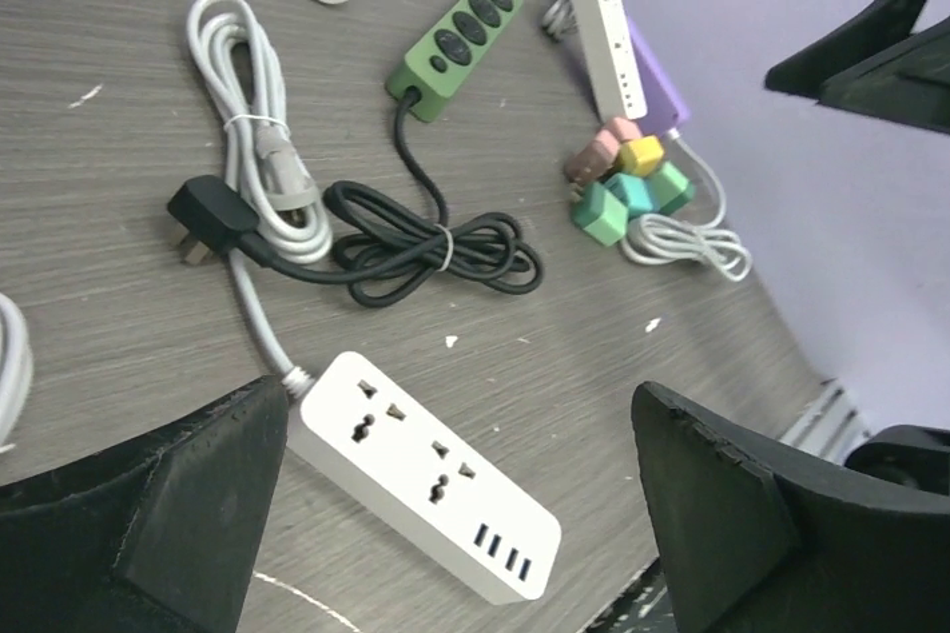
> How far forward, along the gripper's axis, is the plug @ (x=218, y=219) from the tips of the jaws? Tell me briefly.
About 12.6cm along the axis.
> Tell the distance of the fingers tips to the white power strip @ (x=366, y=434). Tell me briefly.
14.2cm away.
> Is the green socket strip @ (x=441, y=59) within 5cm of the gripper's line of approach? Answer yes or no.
no
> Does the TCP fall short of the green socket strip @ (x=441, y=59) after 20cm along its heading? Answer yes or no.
yes
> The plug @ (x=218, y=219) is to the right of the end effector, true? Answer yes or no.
no
